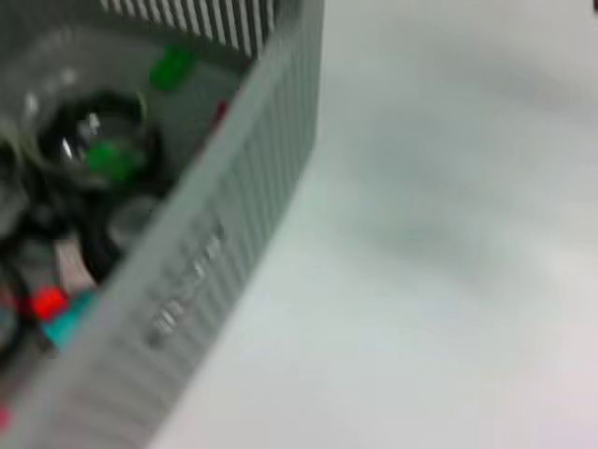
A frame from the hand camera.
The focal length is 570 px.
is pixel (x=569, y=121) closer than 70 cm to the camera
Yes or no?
yes
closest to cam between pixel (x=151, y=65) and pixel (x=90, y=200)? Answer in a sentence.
Pretty sure it's pixel (x=90, y=200).
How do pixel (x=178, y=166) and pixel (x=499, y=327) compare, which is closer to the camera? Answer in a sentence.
Pretty sure it's pixel (x=499, y=327).
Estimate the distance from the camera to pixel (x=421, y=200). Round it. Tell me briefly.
About 37 cm.
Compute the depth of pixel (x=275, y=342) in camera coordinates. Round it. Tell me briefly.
Around 33 cm.
